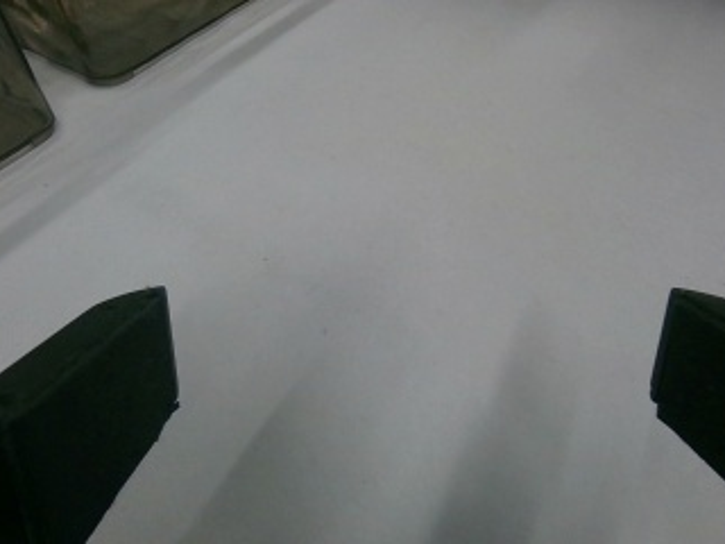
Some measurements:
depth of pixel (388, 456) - 12.1 cm
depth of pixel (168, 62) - 21.0 cm
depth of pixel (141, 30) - 19.4 cm
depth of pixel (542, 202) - 17.8 cm
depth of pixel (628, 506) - 11.8 cm
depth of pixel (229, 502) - 11.3 cm
